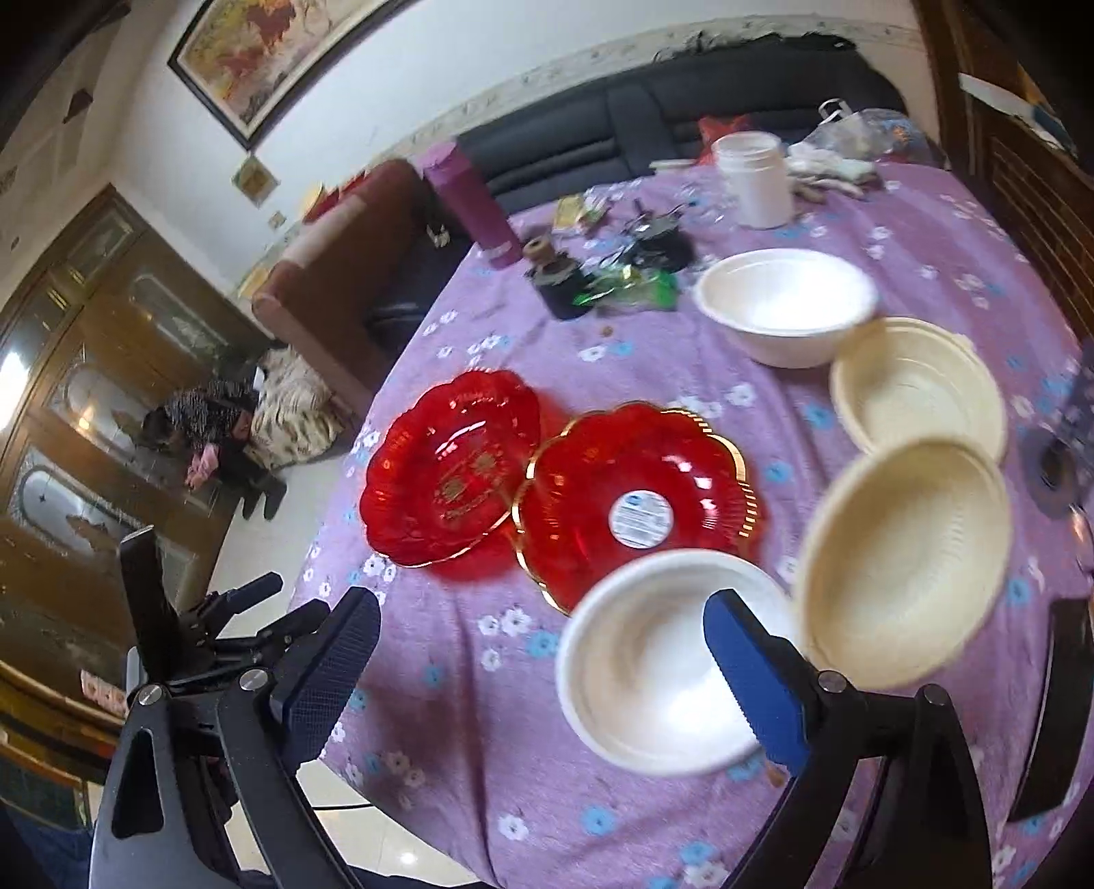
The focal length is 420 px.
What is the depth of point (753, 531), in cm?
25.6
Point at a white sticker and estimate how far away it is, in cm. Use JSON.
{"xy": [636, 507], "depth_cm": 30.9}
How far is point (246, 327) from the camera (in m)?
2.63
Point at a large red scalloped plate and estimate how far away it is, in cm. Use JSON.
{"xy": [448, 469], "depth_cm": 41.9}
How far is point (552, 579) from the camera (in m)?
0.30
